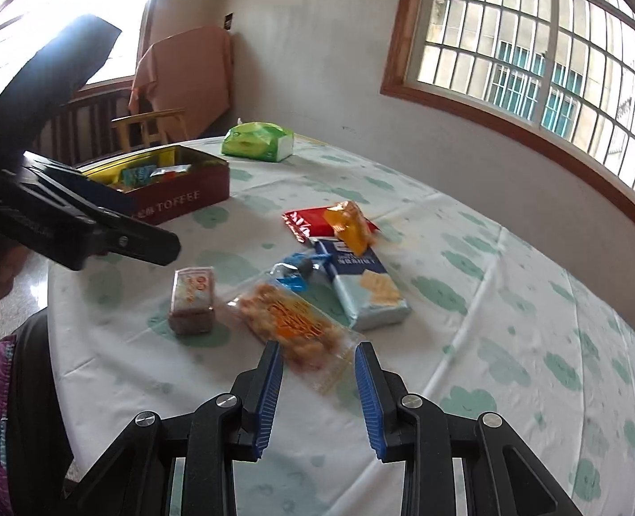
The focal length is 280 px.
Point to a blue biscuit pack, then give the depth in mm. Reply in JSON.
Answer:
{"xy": [363, 284], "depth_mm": 232}

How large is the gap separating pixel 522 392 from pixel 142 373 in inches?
11.84

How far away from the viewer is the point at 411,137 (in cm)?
120.0

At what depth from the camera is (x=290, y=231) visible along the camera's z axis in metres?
0.316

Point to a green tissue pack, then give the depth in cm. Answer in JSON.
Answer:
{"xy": [258, 141], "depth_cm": 51.5}

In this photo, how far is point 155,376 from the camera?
5.66 inches

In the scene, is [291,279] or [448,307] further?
[448,307]

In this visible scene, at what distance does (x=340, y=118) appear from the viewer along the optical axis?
145.0 cm

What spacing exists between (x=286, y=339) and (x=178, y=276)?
0.097 meters

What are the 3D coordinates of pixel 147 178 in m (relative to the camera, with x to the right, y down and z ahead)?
(-0.267, -0.131, 0.363)

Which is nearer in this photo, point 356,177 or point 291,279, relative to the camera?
point 291,279

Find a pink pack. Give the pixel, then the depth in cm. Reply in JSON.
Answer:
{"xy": [194, 299], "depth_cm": 17.5}

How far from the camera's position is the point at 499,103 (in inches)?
38.76

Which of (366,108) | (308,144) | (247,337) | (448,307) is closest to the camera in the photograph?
(247,337)

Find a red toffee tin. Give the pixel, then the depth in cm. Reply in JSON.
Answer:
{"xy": [174, 199], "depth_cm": 29.3}

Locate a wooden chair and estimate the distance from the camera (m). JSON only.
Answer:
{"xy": [151, 125], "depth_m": 1.064}

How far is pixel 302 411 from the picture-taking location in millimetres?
147

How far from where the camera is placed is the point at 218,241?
0.279 m

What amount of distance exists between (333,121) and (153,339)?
1.598 m

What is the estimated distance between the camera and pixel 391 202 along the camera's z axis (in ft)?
1.483

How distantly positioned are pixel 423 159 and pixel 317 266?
1.167 metres

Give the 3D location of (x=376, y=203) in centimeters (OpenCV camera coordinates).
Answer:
(9.5, -8.8, 43.2)
